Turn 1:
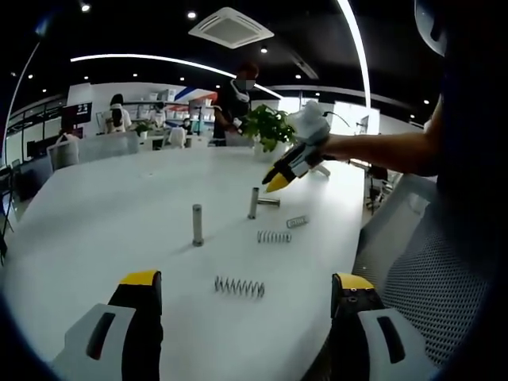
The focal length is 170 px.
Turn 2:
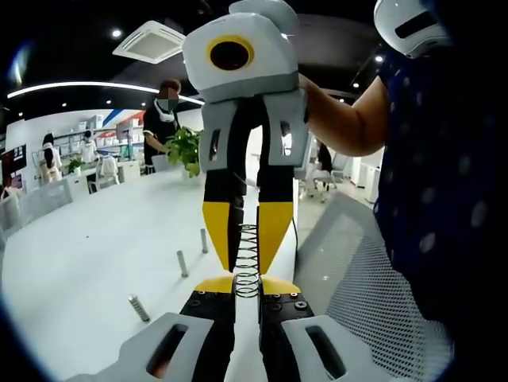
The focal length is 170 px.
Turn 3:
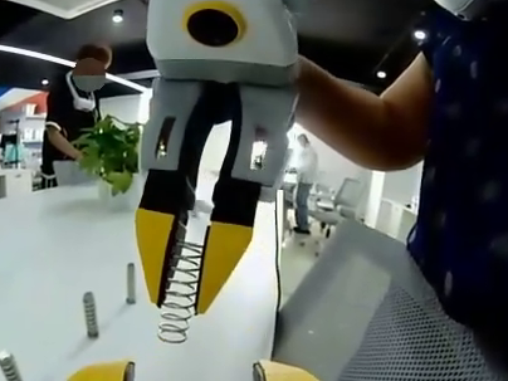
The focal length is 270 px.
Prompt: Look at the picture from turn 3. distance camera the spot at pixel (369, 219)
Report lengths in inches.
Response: 169.0 inches.

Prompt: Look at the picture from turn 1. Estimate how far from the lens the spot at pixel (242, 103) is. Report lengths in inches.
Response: Its depth is about 55.4 inches.

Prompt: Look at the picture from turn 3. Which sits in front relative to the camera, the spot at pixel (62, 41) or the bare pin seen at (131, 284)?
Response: It's the bare pin seen at (131, 284).

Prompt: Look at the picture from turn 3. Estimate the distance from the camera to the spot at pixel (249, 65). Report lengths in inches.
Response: 5.2 inches.

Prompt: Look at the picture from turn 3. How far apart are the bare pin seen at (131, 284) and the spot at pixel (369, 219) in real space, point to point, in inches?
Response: It's about 178.8 inches.

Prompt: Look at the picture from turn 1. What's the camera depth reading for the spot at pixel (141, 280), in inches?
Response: I'd estimate 2.9 inches.

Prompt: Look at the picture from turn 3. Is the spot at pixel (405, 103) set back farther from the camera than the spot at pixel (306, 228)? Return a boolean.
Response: false

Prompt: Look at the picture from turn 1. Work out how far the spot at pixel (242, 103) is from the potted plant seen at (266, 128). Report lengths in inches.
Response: Around 31.1 inches, point to point.

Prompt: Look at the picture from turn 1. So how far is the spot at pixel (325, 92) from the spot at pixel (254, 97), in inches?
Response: The distance is about 98.8 inches.

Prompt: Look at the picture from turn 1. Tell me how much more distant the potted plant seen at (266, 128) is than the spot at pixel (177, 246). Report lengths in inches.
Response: Roughly 24.4 inches.

